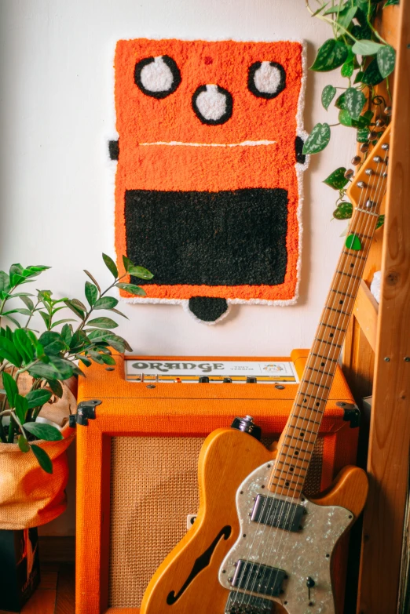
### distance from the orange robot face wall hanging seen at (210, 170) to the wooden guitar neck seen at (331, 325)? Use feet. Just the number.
1.5

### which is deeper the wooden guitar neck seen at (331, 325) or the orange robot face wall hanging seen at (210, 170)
orange robot face wall hanging

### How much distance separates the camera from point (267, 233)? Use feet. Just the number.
6.2

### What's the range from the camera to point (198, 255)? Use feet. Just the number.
6.3

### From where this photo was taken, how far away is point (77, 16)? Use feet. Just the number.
6.0

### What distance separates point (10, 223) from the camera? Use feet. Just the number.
6.2

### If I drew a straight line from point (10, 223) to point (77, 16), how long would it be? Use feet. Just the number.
1.4

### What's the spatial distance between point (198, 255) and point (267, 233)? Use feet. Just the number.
0.5

